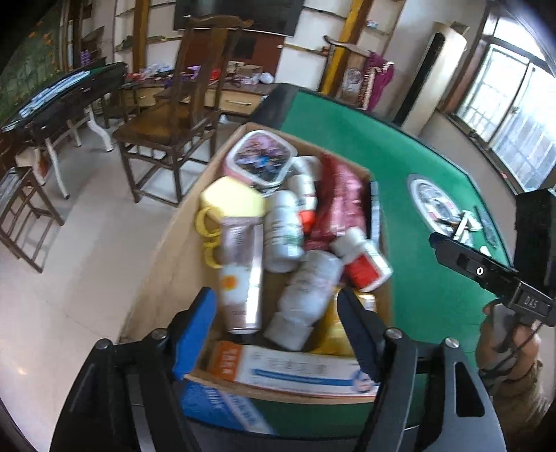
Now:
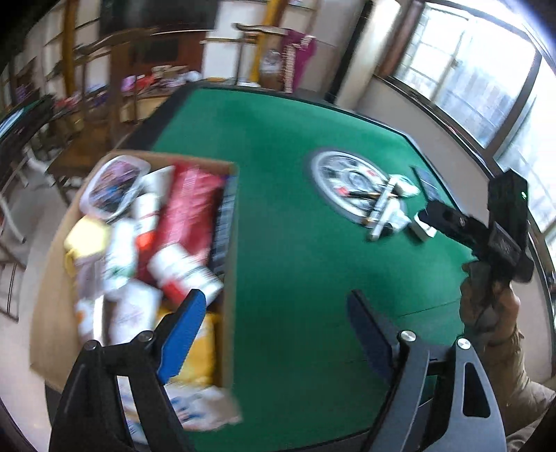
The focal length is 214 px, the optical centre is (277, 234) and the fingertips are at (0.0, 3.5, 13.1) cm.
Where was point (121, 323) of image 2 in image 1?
[311, 291]
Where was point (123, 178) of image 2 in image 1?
[273, 152]
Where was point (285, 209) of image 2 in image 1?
[398, 221]
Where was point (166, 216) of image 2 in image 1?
[327, 200]
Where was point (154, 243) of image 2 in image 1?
[318, 223]
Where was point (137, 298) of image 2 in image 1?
[329, 268]
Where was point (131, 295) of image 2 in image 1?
[326, 264]
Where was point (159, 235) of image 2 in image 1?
[326, 216]
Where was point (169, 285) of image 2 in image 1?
[356, 261]
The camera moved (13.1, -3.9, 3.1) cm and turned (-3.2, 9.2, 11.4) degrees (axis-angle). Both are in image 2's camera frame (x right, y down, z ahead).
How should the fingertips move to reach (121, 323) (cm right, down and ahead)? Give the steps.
Match in image 1: (311, 291)
Lens distortion: too large to triangulate
Depth by eye ≈ 13.0 cm
Right of the camera ≈ -12.8 cm
Down from the camera ≈ 7.3 cm
From the fingertips = (right, down, depth) − fingertips = (-12.8, 7.3, 13.0) − (0.0, 3.5, 13.1) = (-12.8, 3.8, -0.1) cm
Is that point where the fingertips would close? no
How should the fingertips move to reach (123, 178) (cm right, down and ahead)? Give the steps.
Match in image 1: (273, 152)
Lens distortion: too large to triangulate
Depth by eye ≈ 21.7 cm
Right of the camera ≈ -19.9 cm
Down from the camera ≈ -7.2 cm
From the fingertips = (right, down, depth) − fingertips = (-19.9, -7.2, 21.7) − (0.0, 3.5, 13.1) = (-19.9, -10.7, 8.6) cm
Is that point where the fingertips would close? no
